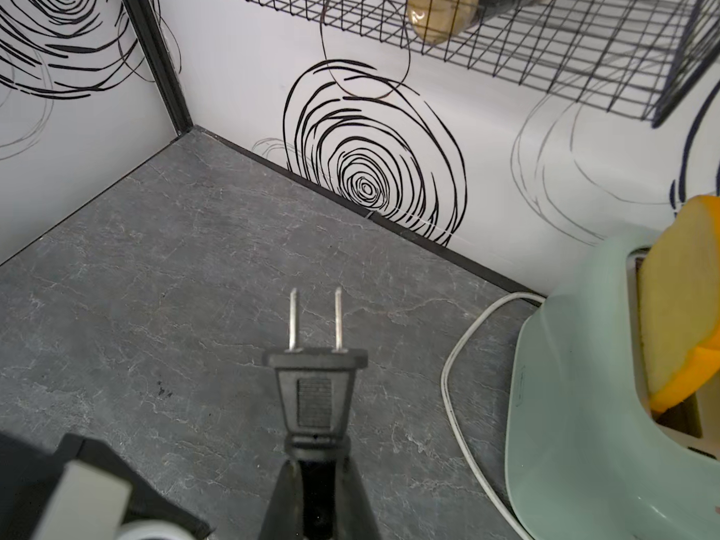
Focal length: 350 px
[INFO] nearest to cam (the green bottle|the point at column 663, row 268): no green bottle in this image
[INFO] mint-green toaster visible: yes
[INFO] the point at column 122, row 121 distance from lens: 599 millimeters
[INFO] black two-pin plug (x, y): column 317, row 387
